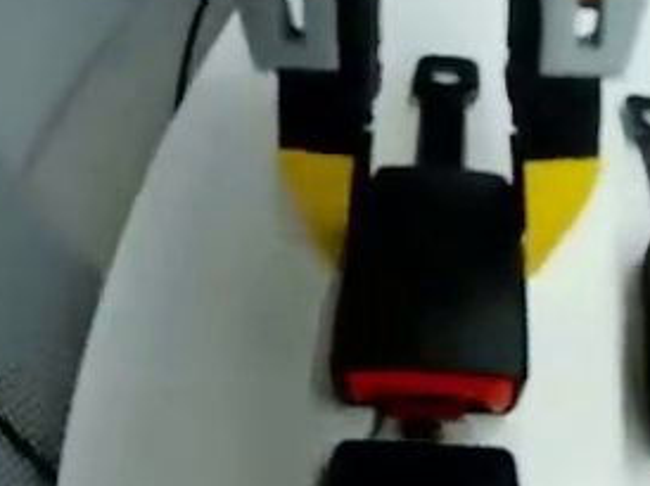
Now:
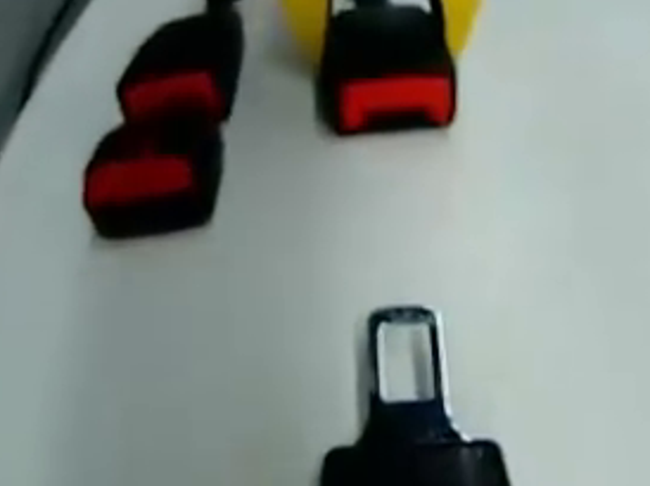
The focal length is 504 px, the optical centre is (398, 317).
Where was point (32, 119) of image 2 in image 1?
[145, 255]
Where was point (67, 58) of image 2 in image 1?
[194, 140]
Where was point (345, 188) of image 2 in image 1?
out of view
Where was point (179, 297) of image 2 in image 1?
out of view
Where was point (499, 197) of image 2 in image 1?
out of view
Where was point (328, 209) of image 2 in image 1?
out of view
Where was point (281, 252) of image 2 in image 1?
out of view
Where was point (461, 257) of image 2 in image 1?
out of view
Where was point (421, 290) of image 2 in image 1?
out of view
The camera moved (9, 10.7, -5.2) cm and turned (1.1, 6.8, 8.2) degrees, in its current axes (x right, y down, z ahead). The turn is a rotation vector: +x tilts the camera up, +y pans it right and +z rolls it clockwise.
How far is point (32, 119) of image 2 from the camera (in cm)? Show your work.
In image 1: (145, 255)
Lens distortion: too large to triangulate
Estimated depth ≈ 21.1 cm
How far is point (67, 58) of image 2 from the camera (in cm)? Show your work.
In image 1: (194, 140)
Lens distortion: too large to triangulate
Estimated depth ≈ 23.6 cm
